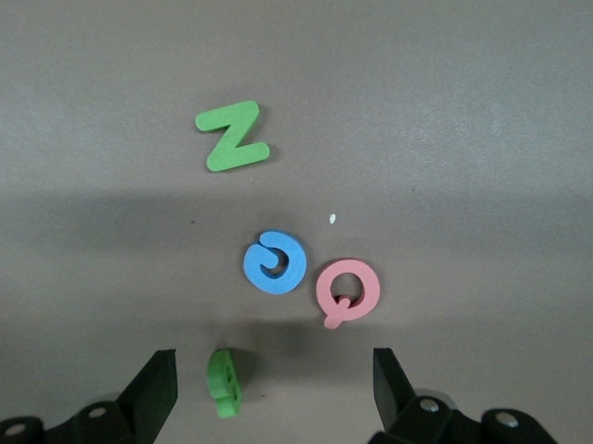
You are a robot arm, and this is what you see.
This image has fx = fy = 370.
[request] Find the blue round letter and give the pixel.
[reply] (x=275, y=262)
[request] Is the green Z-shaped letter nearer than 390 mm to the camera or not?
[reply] Yes.
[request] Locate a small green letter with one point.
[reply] (x=224, y=380)
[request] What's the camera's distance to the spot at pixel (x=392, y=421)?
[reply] The spot at pixel (x=392, y=421) appears at a camera distance of 117 mm.
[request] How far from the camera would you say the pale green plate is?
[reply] I can't spot any pale green plate.
